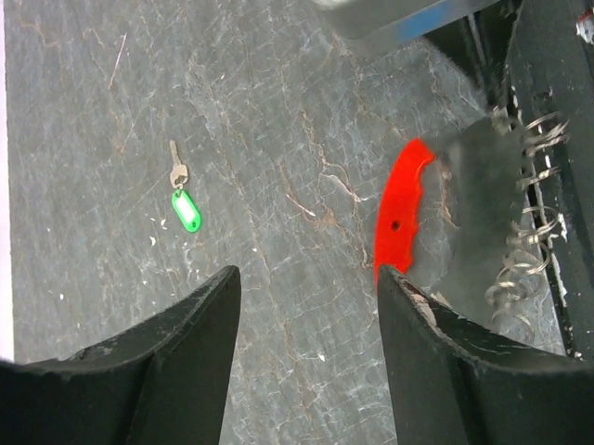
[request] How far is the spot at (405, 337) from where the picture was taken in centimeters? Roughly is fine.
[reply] Roughly 10 cm.
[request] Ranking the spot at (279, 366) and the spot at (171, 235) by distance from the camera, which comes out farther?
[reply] The spot at (171, 235), it's more distant.
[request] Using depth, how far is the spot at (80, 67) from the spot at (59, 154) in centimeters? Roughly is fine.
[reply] They're about 12 cm apart.
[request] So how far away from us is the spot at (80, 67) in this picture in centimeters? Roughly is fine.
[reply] It's about 54 cm away.
